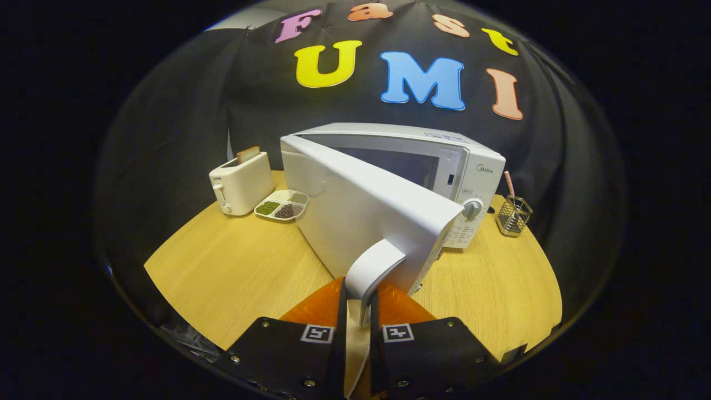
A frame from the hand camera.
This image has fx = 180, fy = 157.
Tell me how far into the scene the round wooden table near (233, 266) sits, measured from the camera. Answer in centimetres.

31.2 cm

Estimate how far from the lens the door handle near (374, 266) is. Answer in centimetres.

11.4 cm

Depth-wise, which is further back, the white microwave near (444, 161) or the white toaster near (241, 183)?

the white toaster

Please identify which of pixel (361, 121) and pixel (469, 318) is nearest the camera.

pixel (469, 318)

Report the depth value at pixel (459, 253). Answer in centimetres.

35.4 cm

